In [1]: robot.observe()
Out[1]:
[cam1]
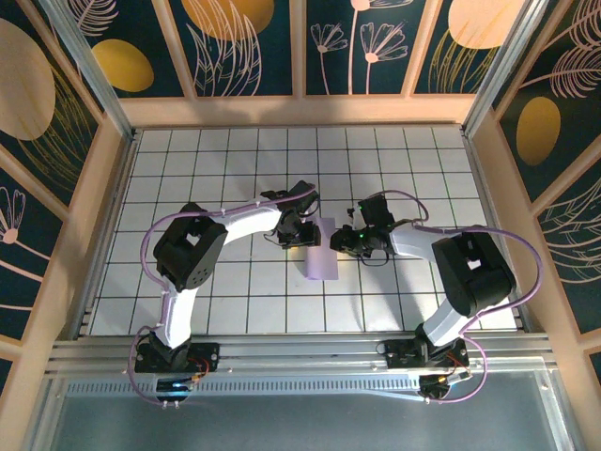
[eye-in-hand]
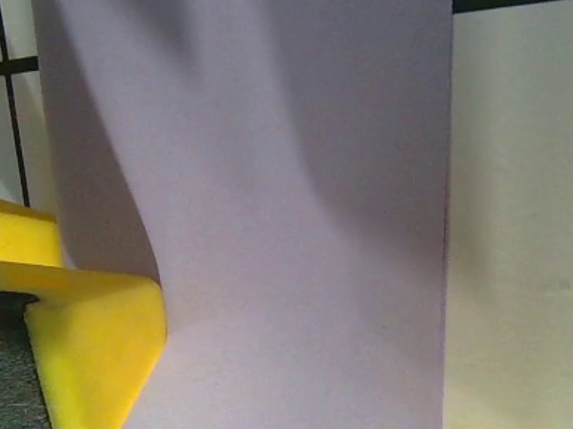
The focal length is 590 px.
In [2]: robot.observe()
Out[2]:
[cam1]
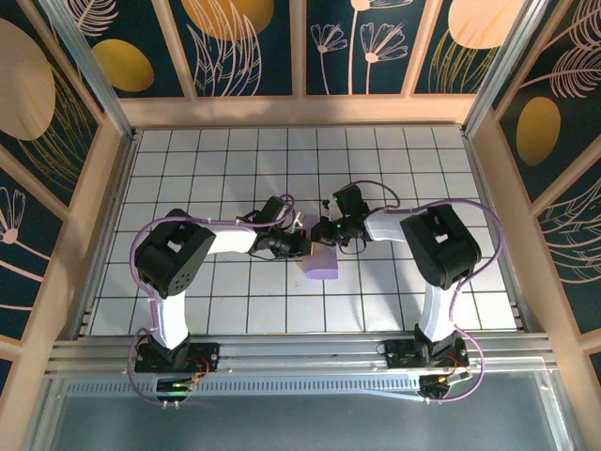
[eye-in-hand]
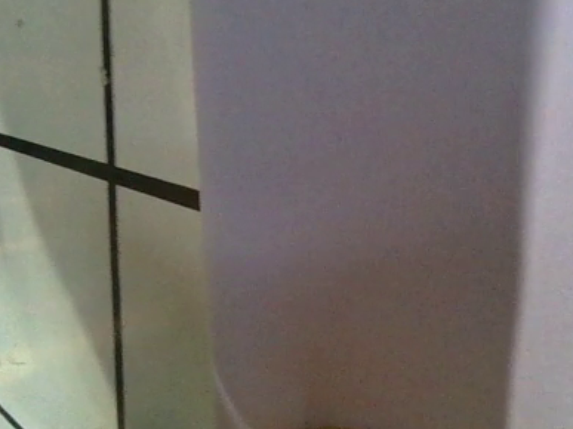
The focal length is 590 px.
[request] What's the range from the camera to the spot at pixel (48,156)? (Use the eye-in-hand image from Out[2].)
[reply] 151 mm
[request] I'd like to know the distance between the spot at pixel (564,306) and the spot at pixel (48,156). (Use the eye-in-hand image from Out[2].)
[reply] 129 mm
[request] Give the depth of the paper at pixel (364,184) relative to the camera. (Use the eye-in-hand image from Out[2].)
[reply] 80 mm
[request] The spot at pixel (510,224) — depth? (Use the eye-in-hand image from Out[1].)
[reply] 83 mm
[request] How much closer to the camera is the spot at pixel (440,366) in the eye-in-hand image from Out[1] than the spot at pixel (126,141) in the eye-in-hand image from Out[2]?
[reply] 30 mm
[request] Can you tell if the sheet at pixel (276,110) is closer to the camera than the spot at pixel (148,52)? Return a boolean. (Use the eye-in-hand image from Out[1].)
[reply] True
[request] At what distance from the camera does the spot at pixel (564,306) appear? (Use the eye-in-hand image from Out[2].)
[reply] 65 mm
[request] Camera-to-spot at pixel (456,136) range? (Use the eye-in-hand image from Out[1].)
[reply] 86 mm
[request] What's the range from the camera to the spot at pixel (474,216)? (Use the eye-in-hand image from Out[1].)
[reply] 87 mm
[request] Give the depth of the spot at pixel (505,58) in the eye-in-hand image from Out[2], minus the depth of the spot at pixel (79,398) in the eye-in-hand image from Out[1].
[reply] -30 mm
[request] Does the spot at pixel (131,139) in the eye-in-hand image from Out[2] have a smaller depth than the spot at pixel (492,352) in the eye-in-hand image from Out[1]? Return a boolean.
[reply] False
